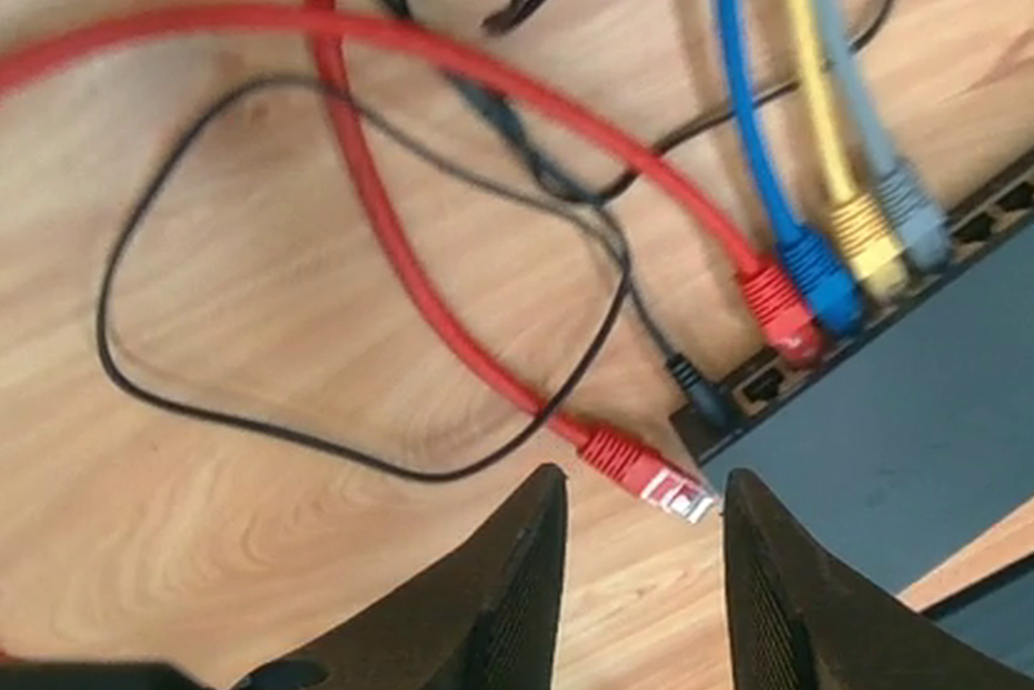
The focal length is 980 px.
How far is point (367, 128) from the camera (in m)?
0.215
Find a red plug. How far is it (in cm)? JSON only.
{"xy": [786, 320], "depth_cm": 25.9}
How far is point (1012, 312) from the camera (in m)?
0.273
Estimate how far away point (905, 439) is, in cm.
28.6
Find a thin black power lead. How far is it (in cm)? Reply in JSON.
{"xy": [260, 83], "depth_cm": 20.3}
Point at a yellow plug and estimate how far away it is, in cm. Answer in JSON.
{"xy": [858, 225], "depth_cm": 25.2}
